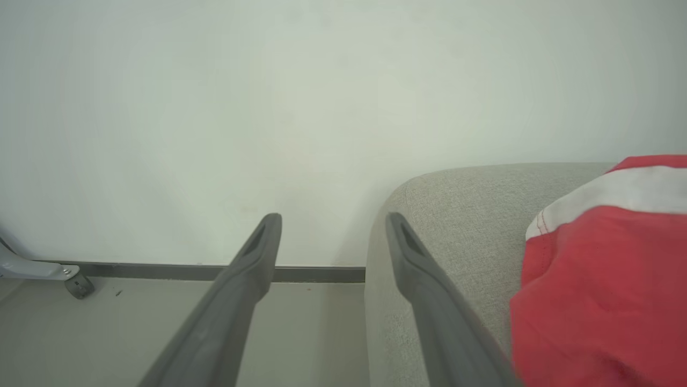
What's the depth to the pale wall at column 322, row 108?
It's 0.371 meters away.
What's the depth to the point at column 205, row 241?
It's 0.543 meters away.
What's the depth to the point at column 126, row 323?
It's 0.528 meters away.
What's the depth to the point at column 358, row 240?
It's 0.515 meters away.
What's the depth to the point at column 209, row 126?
It's 0.398 meters away.
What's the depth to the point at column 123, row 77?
It's 0.362 meters away.
